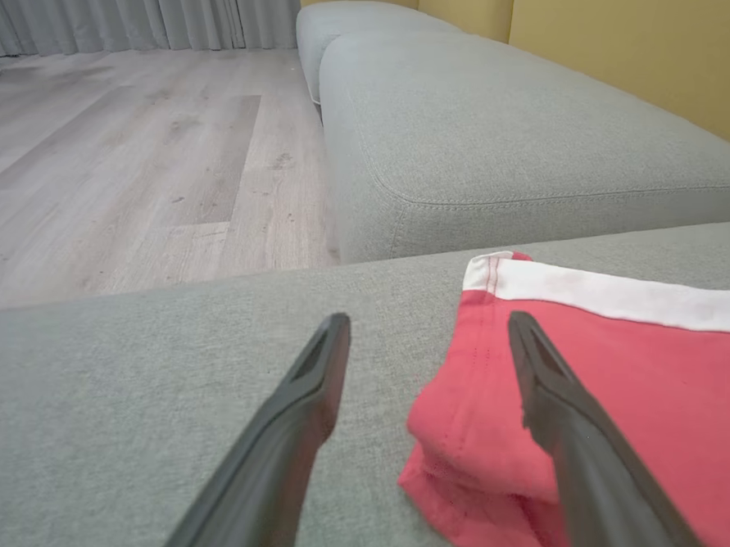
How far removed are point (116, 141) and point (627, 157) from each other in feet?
5.385

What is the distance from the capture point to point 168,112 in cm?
181.4

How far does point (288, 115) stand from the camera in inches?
69.78

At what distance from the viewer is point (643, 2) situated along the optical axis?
2.337 ft

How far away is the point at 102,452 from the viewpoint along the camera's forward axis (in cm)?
15.2

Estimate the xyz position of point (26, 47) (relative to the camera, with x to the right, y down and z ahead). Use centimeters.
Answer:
(-225.7, -151.3, 297.0)

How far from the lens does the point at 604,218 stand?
40.8 cm

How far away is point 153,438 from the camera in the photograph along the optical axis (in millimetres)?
155

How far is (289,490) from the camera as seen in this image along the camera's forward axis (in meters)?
0.071

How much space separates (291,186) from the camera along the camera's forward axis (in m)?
1.219

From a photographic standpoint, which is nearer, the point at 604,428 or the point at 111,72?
the point at 604,428

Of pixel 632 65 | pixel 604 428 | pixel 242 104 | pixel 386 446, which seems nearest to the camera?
pixel 604 428

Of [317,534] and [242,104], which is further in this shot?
[242,104]

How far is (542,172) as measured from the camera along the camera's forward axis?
1.376ft

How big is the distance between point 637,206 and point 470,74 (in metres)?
0.410

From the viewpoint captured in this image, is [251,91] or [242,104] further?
[251,91]

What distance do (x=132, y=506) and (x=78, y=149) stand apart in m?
1.692

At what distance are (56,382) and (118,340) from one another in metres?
0.030

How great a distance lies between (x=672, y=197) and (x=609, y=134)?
11.4 cm

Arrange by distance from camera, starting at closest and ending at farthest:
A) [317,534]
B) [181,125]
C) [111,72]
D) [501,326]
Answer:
1. [317,534]
2. [501,326]
3. [181,125]
4. [111,72]

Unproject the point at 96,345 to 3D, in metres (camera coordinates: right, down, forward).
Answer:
(-0.125, 0.034, 0.204)

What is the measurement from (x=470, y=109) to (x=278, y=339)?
0.467 metres

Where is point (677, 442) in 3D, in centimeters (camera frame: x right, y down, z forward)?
(10.8, 5.9, 12.0)
